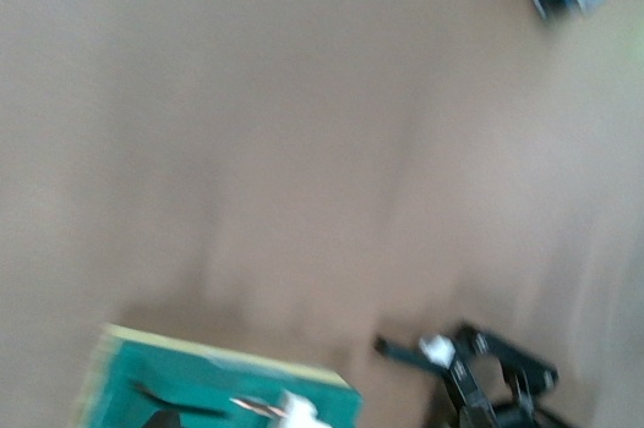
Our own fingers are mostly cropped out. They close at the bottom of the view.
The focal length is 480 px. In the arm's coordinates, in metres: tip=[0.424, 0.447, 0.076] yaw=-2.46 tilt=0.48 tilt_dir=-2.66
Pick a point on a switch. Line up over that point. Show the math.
Switch: at (205, 407)
Going straight down, the gripper lands at: (255, 336)
Offset right in the picture: about -0.033 m
Offset up in the picture: about -0.004 m
Picture right, in the arm's axes = (cos(yaw), sin(yaw)) = (cos(-2.46), sin(-2.46)) = (-0.777, -0.630)
Picture up, in the arm's axes = (-sin(yaw), cos(yaw)) = (0.630, -0.777)
Move = offset right * picture right + offset up * picture up = -0.033 * (-0.777, -0.630) + (-0.004) * (0.630, -0.777) = (0.023, 0.024) m
Target = tip + move = (0.424, 0.447) + (0.023, 0.024) = (0.447, 0.471) m
Distance to move = sqrt(0.023^2 + 0.024^2) = 0.033 m
Lined up before moving (within 0.02 m)? 0.033 >= 0.02, so no
